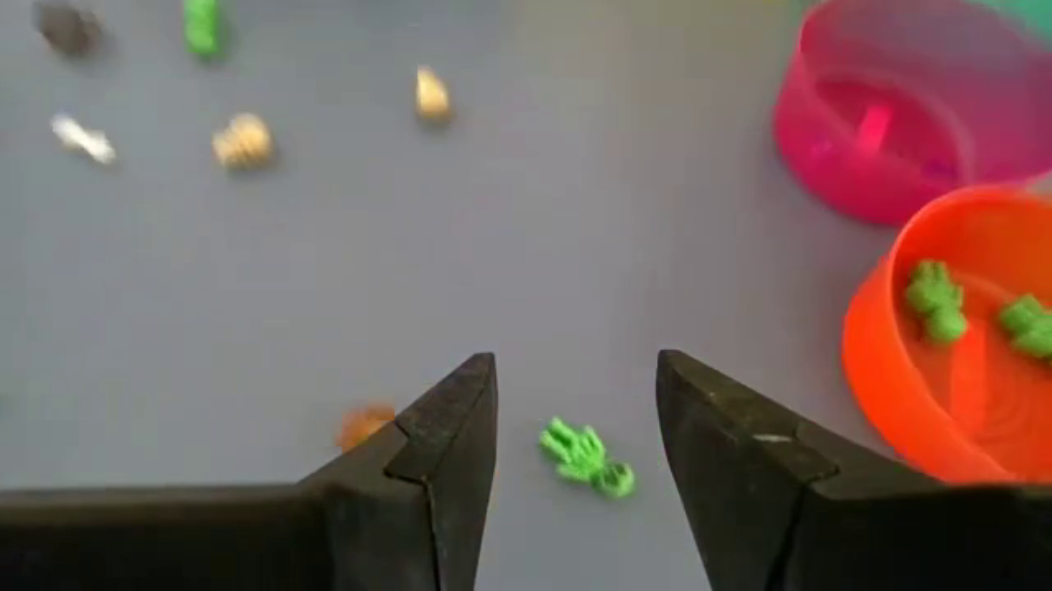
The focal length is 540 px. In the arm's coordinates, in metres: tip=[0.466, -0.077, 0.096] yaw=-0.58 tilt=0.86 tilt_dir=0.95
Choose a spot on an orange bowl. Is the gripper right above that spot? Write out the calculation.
Orange bowl: at (955, 401)
Spot straight below the gripper: (539, 468)
Offset right in the image ≈ 0.163 m
Offset up in the image ≈ 0.027 m
Image right, in the arm's axes = (cos(yaw), sin(yaw)) = (cos(-0.58), sin(-0.58)) = (0.836, -0.548)
Image up, in the arm's axes = (-sin(yaw), cos(yaw)) = (0.548, 0.836)
Move = offset right × image right + offset up × image up = 0.163 × (0.836, -0.548) + 0.027 × (0.548, 0.836) = (0.151, -0.067) m
New position = tip + move = (0.466, -0.077) + (0.151, -0.067) = (0.617, -0.144) m
Length of the move = √(0.151² + (-0.067)²) = 0.165 m
Lined up (within 0.02 m)? 0.165 ≥ 0.02, so no
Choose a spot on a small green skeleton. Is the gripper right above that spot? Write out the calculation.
Small green skeleton: at (576, 445)
Spot straight below the gripper: (539, 468)
Offset right in the image ≈ 0.011 m
Offset up in the image ≈ 0.006 m
Image right, in the arm's axes = (cos(yaw), sin(yaw)) = (cos(-0.58), sin(-0.58)) = (0.836, -0.548)
Image up, in the arm's axes = (-sin(yaw), cos(yaw)) = (0.548, 0.836)
Move = offset right × image right + offset up × image up = 0.011 × (0.836, -0.548) + 0.006 × (0.548, 0.836) = (0.012, -0.001) m
New position = tip + move = (0.466, -0.077) + (0.012, -0.001) = (0.478, -0.078) m
Length of the move = √(0.012² + (-0.001)²) = 0.012 m
Lined up (within 0.02 m)? 0.012 < 0.02, so yes
